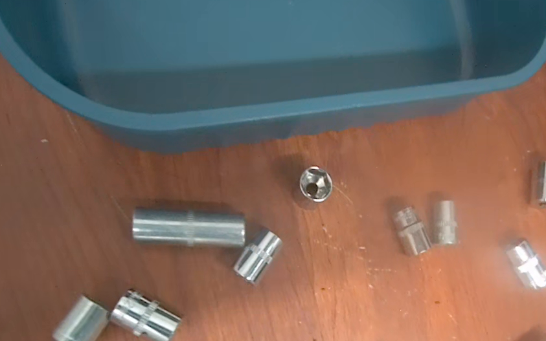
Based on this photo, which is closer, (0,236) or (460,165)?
(0,236)

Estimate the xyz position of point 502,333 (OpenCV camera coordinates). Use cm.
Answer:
(14.0, 9.3, 23.5)

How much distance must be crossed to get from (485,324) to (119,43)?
0.796ft

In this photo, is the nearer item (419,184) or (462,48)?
(419,184)

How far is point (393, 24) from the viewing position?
27.1cm

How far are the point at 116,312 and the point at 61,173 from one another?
0.220ft

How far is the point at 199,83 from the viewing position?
248mm

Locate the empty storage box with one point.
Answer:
[285, 123]

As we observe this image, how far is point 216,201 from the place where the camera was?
23.7 centimetres

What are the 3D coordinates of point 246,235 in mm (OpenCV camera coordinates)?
(-12, 32, 235)

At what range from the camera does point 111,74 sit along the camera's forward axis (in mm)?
244

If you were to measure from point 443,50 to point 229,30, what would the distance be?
0.13 m

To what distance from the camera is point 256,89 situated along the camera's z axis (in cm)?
25.1

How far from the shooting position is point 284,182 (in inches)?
9.59

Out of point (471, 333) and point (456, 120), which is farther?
point (456, 120)

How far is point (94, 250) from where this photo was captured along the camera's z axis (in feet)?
0.74

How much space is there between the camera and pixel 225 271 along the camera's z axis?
0.23 meters

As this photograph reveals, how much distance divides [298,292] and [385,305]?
0.05 metres
